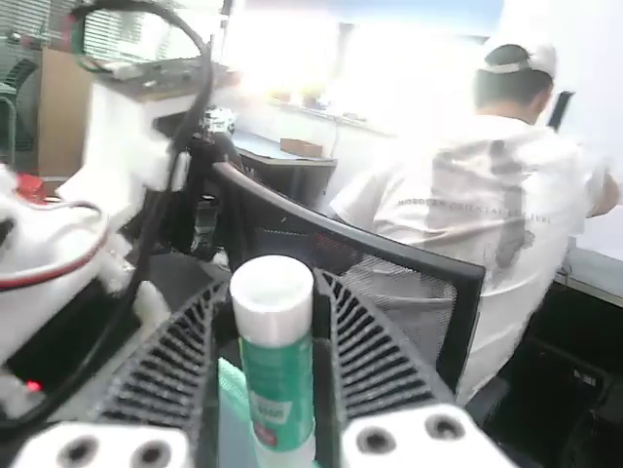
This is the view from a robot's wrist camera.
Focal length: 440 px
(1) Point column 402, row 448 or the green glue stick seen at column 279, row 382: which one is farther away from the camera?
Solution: The green glue stick seen at column 279, row 382, by depth.
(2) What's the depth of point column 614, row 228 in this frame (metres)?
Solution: The depth is 1.586 m.
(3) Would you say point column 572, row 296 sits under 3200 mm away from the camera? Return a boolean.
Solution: true
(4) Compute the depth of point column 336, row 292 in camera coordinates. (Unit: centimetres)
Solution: Close to 12.6 cm.
